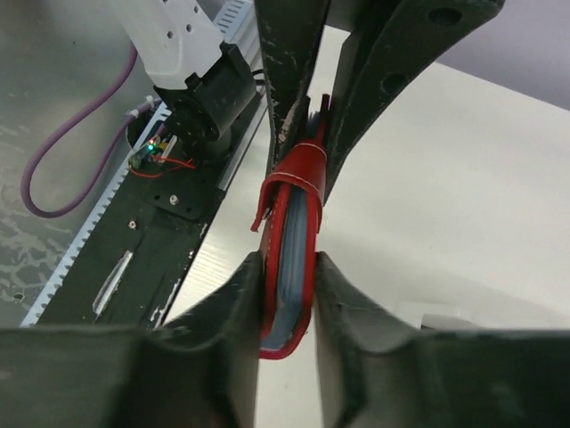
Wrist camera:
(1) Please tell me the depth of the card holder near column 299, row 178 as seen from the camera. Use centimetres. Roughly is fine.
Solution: By my estimate, the card holder near column 299, row 178 is 13 cm from the camera.
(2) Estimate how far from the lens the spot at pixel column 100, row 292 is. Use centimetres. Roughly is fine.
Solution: The distance from the camera to the spot at pixel column 100, row 292 is 41 cm.
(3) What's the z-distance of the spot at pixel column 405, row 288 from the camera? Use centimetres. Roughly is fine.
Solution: Relative to the camera, the spot at pixel column 405, row 288 sits at a depth of 44 cm.
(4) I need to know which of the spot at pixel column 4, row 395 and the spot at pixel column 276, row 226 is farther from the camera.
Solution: In this photo, of the spot at pixel column 4, row 395 and the spot at pixel column 276, row 226, the more distant one is the spot at pixel column 276, row 226.
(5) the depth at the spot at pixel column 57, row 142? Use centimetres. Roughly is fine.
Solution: The distance between the lens and the spot at pixel column 57, row 142 is 47 cm.
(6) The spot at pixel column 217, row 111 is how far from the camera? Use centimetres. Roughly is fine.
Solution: The picture puts the spot at pixel column 217, row 111 at a depth of 36 cm.
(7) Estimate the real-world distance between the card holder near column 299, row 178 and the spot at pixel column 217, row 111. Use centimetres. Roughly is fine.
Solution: The distance from the card holder near column 299, row 178 to the spot at pixel column 217, row 111 is 25 cm.
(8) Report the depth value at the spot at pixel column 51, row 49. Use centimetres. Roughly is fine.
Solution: Looking through the camera, the spot at pixel column 51, row 49 is about 52 cm away.
